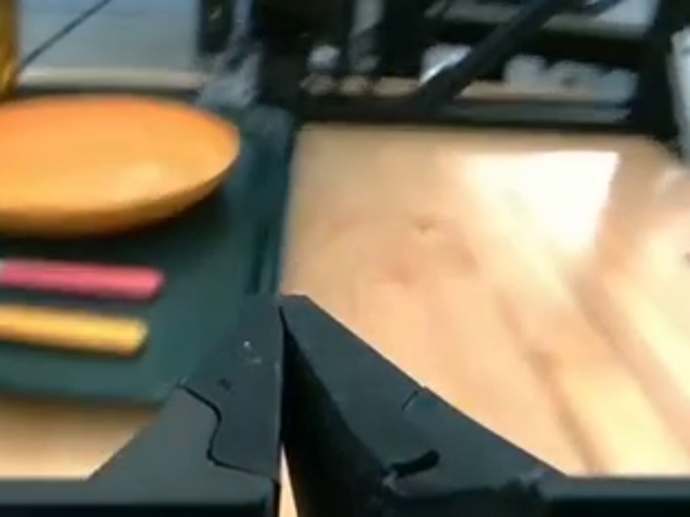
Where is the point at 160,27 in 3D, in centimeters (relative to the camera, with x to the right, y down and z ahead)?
(-121.0, -152.5, 454.5)

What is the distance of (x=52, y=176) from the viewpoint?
1.786 feet

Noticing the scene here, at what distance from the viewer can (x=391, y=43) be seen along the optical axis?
1029 mm

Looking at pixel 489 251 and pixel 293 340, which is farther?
pixel 489 251

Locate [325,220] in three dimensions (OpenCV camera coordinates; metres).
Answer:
(-0.016, -0.028, 0.525)

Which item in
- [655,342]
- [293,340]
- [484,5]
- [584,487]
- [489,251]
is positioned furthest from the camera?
[484,5]

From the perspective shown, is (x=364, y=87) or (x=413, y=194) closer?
(x=413, y=194)

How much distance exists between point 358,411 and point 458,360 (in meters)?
0.32

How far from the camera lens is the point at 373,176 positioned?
0.61 meters

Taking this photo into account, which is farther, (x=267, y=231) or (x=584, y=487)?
(x=267, y=231)

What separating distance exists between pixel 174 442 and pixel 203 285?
370 millimetres

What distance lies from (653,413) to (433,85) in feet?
1.46

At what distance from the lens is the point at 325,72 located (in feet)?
2.38

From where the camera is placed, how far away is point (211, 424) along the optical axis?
6.7cm

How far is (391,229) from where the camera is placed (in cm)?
52.3

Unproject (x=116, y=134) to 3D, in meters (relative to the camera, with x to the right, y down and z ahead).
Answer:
(-0.198, -0.108, 0.597)

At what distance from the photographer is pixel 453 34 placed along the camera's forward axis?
99.0 centimetres

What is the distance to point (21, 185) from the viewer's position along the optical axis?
52.4 centimetres

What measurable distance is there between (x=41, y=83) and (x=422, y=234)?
1.510 feet

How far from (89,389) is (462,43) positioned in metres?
0.82

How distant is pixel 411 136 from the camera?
0.71 m

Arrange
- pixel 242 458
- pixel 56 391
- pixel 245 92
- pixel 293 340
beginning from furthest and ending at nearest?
pixel 245 92 → pixel 56 391 → pixel 293 340 → pixel 242 458
